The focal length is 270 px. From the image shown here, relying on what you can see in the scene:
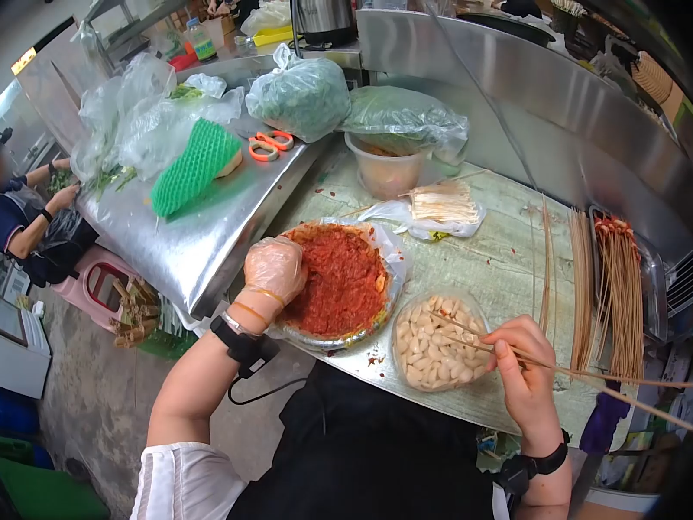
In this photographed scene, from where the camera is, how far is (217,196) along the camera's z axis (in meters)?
0.439

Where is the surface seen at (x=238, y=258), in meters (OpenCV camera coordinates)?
(-0.183, -0.002, 0.427)

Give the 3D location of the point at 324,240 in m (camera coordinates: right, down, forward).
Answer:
(-0.037, -0.034, 0.460)

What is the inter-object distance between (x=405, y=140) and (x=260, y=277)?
1.036 feet

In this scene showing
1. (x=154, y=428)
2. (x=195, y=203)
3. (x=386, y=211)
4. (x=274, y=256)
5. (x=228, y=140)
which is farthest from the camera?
(x=386, y=211)

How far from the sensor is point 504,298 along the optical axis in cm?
42.5

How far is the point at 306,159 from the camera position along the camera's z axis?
0.516 meters

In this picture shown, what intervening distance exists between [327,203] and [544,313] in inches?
19.78

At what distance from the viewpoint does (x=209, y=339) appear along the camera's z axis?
0.288m

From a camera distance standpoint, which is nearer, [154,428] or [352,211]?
[154,428]

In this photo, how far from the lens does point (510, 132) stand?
46.6cm

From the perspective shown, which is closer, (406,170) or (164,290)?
(164,290)

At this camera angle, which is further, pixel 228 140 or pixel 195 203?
pixel 195 203

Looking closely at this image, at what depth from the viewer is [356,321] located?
419 millimetres

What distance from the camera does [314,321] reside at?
1.362 ft

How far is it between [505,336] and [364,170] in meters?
0.399

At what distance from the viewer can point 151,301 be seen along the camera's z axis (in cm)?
80.2

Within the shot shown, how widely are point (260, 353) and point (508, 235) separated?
51.3cm

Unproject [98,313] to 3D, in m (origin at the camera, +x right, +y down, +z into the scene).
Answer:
(-1.179, 0.262, 0.839)

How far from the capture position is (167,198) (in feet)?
1.314

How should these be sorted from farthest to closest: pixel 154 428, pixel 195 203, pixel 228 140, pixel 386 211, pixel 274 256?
pixel 386 211
pixel 195 203
pixel 228 140
pixel 274 256
pixel 154 428

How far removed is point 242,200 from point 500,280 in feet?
1.614

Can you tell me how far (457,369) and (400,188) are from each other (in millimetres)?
342
